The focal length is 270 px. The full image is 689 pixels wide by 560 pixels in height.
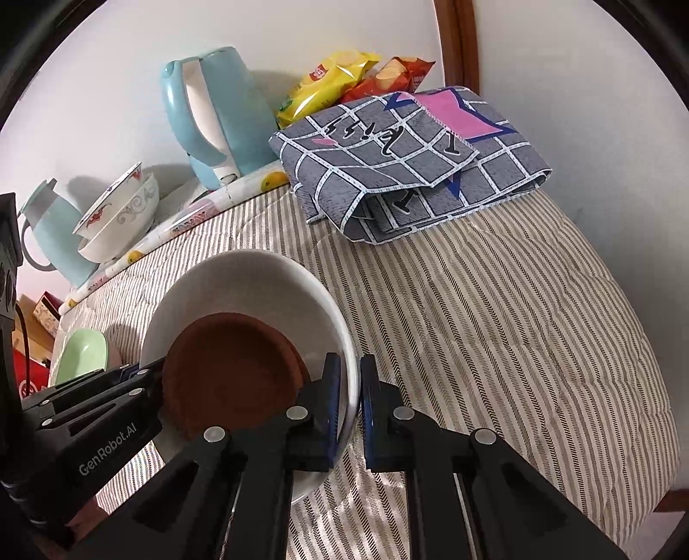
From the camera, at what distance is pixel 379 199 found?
0.229 meters

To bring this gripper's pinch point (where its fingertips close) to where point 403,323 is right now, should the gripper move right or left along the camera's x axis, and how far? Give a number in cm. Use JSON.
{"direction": "right", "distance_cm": 3.7}

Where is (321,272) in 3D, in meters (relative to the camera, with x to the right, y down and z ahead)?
(-0.024, -0.018, 0.224)

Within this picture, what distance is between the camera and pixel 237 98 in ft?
0.814

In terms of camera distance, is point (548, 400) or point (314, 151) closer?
point (548, 400)

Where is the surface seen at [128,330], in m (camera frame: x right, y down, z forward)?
(-0.277, 0.046, 0.243)

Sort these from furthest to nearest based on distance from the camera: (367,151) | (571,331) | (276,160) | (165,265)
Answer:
1. (276,160)
2. (165,265)
3. (367,151)
4. (571,331)

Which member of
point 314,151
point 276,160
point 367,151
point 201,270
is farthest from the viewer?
point 276,160

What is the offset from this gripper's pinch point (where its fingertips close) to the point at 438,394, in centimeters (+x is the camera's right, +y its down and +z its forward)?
(5.5, 2.8, 2.4)

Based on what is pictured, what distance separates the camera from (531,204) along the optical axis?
22.1 cm

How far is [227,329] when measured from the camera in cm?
11.6

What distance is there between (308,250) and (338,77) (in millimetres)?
265

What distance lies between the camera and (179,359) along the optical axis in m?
0.106

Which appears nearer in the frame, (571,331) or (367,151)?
(571,331)

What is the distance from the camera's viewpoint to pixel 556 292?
169mm

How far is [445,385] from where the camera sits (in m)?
0.156

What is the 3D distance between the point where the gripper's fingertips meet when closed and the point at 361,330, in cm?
6.1

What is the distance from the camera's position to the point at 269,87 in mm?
342

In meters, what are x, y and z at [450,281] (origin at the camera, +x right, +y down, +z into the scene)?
(0.078, -0.010, 0.195)

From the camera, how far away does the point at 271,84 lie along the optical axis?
34.0cm

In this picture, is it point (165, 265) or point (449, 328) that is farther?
point (165, 265)

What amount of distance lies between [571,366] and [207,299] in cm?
24.5

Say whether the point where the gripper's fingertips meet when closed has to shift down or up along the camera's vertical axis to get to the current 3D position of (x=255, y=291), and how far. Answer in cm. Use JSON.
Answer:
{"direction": "up", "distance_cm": 3.7}

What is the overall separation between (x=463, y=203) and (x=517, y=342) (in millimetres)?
140

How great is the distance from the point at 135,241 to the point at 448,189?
0.451 m

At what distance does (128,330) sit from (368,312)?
0.294 meters

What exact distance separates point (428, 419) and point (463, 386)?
0.308ft
